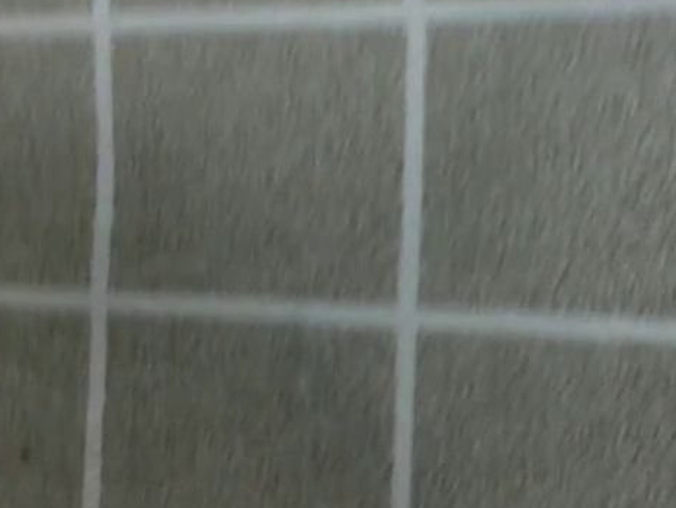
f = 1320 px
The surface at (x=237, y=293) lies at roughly 177 mm from the camera.
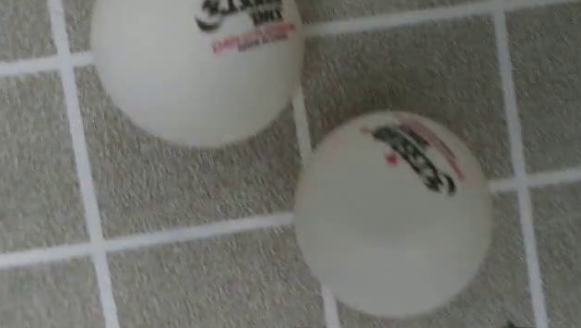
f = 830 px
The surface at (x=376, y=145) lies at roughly 158 mm from the camera.
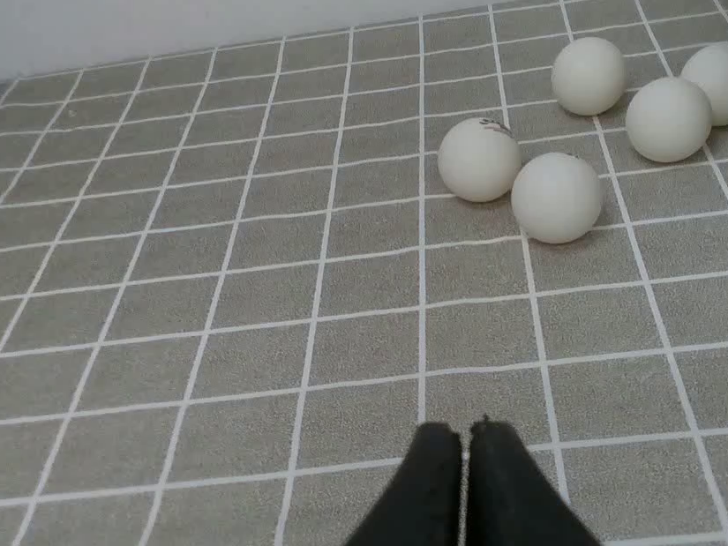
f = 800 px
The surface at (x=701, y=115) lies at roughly 352 mm from the camera.
